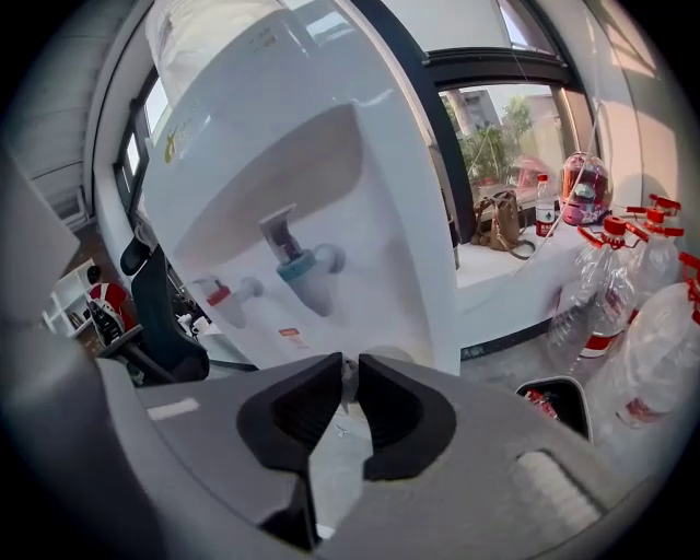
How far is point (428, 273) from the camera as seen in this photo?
9.7 centimetres

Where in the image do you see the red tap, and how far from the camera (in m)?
[229, 293], 0.139 m

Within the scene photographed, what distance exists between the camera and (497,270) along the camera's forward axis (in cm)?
38.0

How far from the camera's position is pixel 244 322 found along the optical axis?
154 mm

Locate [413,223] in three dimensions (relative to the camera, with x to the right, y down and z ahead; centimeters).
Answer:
(3.5, -2.9, 8.4)

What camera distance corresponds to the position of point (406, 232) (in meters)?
0.087

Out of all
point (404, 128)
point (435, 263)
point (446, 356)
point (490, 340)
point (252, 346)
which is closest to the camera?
point (404, 128)

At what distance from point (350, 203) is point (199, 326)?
1535 mm

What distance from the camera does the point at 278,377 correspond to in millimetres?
66

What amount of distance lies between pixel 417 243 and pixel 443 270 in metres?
0.026

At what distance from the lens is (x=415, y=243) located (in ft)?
0.293

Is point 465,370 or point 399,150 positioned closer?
point 399,150

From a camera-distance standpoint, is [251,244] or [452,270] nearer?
[452,270]

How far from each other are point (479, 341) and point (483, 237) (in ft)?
1.227

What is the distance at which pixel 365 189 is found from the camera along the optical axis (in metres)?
0.092

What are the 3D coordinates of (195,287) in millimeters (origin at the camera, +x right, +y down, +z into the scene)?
(-196, 14, 166)

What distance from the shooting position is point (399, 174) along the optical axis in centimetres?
7.3

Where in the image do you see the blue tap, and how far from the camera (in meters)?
[301,268], 0.092 meters

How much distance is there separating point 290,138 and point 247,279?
14.2 centimetres
